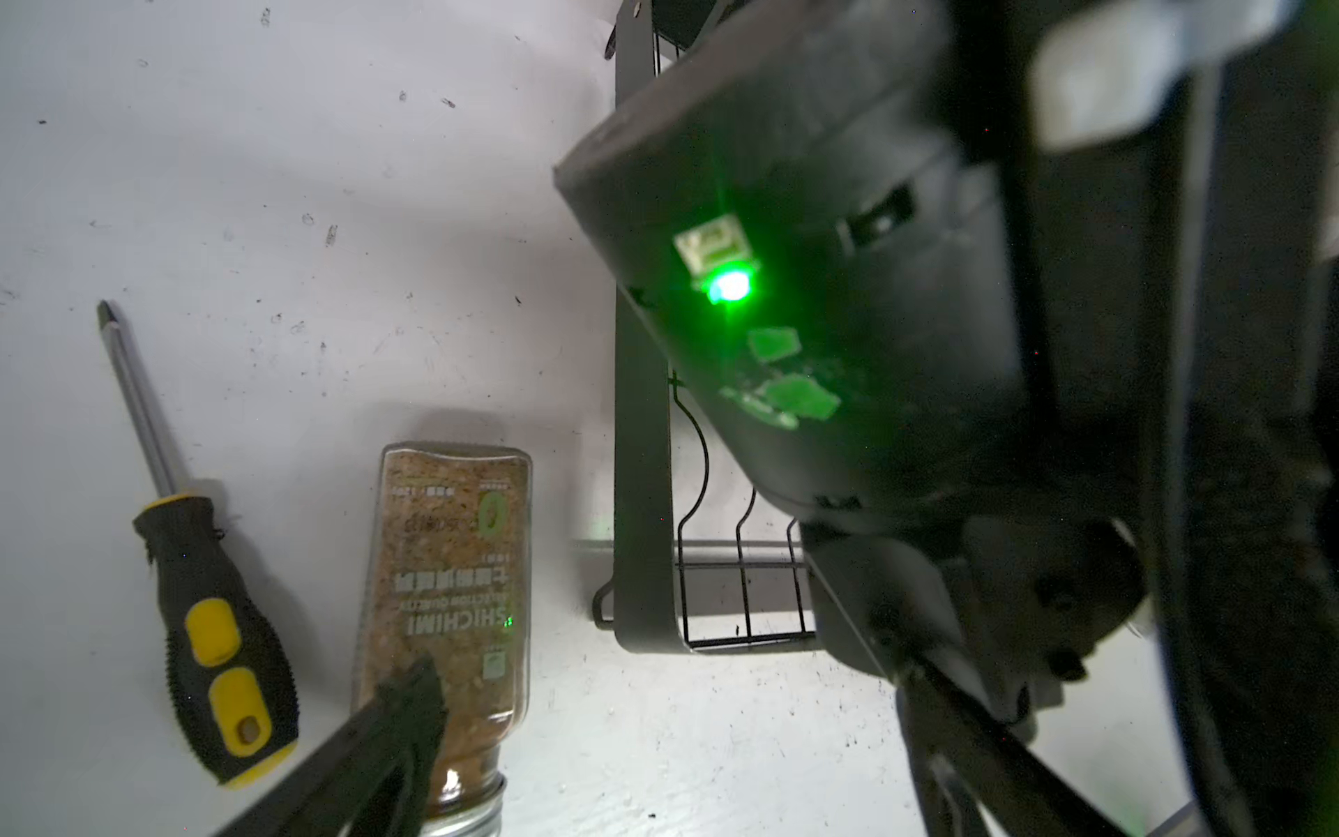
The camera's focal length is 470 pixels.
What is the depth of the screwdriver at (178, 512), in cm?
15.1
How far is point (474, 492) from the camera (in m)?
0.162
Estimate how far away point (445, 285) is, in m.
0.233
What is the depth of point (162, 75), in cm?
20.1
